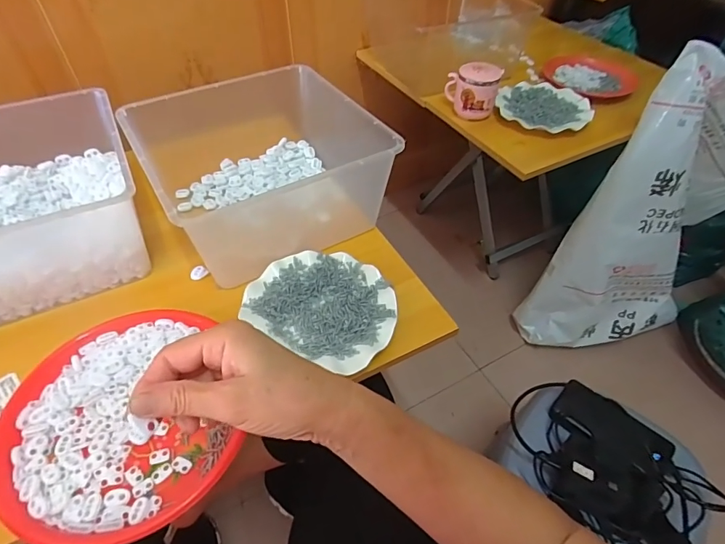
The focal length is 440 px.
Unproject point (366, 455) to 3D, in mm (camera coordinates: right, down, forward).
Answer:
(3, 123, 293)

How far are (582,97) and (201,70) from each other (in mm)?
763

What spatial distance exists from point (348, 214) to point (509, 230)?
60.5 centimetres

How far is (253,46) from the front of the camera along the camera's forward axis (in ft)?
2.96

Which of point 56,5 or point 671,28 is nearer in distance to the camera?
point 56,5

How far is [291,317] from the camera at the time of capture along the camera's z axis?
533 millimetres

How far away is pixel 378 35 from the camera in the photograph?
101.2cm

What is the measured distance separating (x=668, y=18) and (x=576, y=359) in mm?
844

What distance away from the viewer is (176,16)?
0.83m

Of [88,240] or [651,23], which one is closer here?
[88,240]

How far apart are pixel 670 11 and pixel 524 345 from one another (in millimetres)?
862

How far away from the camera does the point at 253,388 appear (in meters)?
0.26

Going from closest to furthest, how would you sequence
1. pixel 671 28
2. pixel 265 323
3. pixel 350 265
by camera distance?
pixel 265 323
pixel 350 265
pixel 671 28

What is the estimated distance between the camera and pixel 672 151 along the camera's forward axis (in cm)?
72.2

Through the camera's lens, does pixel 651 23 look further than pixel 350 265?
Yes

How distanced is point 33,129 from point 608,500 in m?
0.92

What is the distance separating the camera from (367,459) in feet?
0.97

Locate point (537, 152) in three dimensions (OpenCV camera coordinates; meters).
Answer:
(0.309, -0.210, 0.772)

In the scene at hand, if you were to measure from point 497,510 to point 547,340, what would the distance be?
2.602 feet

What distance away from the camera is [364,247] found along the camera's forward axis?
2.038ft

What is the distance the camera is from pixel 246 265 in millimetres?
561

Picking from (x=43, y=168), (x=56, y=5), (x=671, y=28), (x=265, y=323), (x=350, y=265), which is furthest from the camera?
(x=671, y=28)

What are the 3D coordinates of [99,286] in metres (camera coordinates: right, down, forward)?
(-0.340, 0.019, 0.566)
